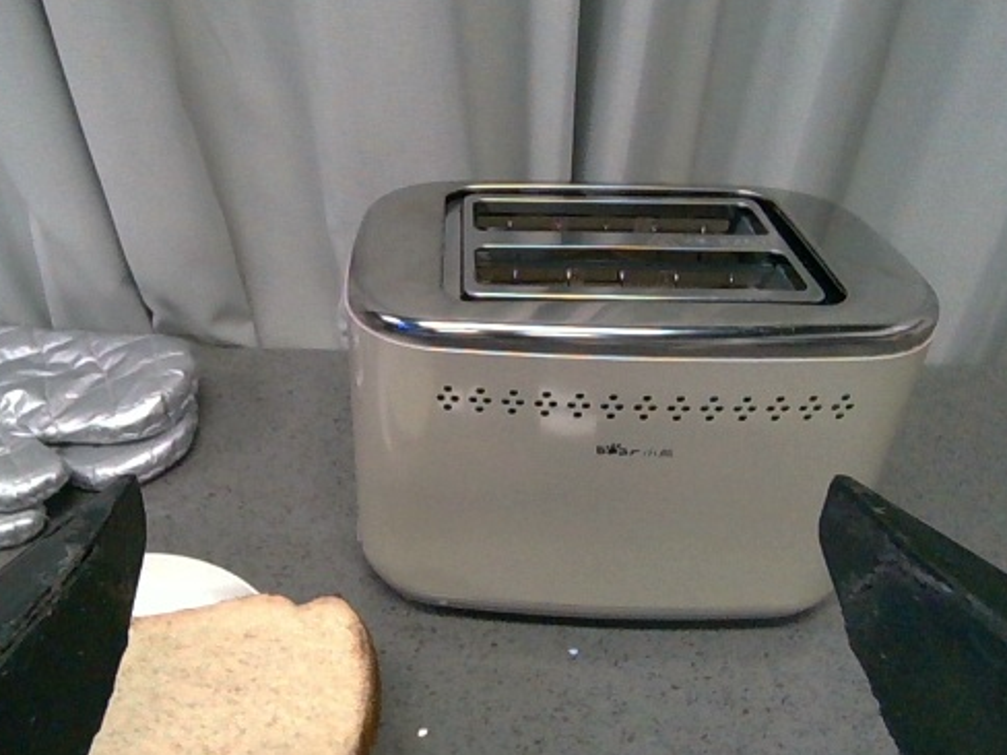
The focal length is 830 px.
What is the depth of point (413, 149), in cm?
54.3
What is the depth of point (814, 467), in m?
0.348
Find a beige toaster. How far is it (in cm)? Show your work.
Location: (620, 384)
Opposite edges: (352, 398), (903, 405)
Span in the image = √((903 - 352)² + (405 - 398)²) = 551 px
True span ≈ 23.2 cm
Depth = focal length · true span / span in the image = 830 · 23.2 / 551 = 34.9 cm
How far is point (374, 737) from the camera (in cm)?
34.5
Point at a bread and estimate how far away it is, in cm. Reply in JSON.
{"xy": [244, 696], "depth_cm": 35.3}
